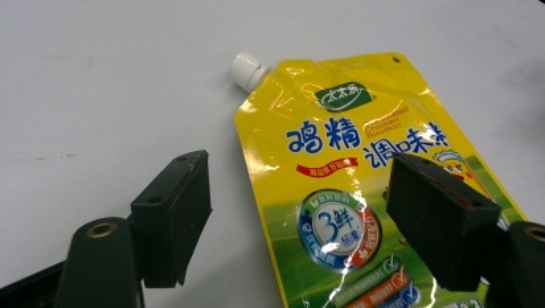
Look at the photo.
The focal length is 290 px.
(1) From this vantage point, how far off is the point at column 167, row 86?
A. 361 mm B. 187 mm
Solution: B. 187 mm
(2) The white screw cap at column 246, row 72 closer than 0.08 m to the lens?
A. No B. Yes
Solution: A. No
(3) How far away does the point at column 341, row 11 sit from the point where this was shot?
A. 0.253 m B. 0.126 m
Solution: A. 0.253 m
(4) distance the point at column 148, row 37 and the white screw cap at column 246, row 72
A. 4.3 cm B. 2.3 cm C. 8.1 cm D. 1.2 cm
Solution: C. 8.1 cm
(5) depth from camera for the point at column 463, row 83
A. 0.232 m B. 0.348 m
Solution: A. 0.232 m
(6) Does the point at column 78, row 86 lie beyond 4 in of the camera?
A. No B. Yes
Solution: B. Yes
